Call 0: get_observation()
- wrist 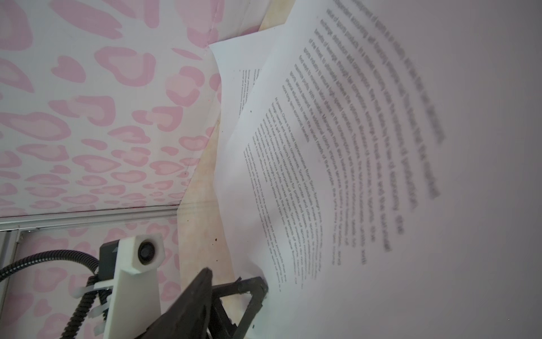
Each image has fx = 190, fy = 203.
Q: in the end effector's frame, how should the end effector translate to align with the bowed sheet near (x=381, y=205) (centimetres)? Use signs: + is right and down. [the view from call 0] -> 6.0, -2.8
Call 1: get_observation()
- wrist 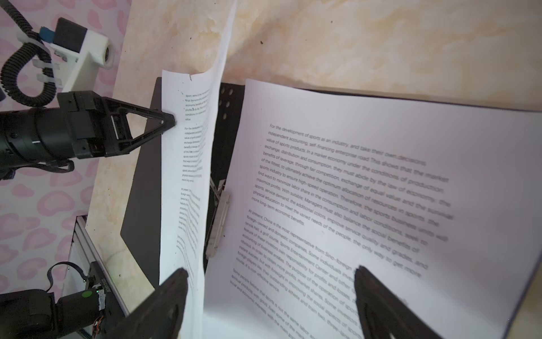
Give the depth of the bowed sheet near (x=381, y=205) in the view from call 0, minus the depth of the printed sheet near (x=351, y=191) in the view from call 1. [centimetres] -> -4.7
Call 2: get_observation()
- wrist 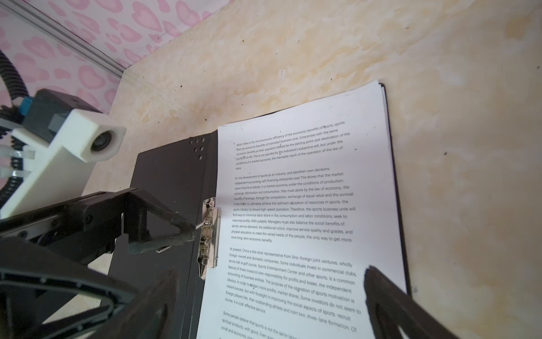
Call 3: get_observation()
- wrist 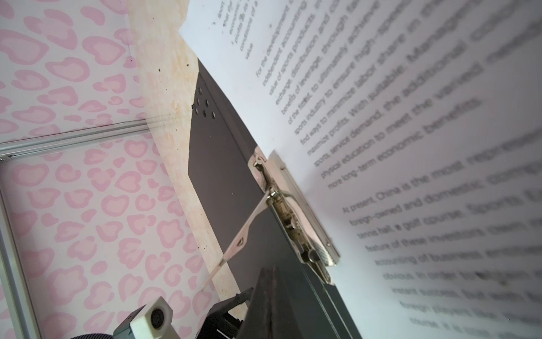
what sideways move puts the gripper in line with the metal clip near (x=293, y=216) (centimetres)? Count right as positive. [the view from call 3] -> 1.7
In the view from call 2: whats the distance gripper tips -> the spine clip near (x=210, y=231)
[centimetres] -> 17.6
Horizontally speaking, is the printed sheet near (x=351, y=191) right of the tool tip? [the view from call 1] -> Yes.
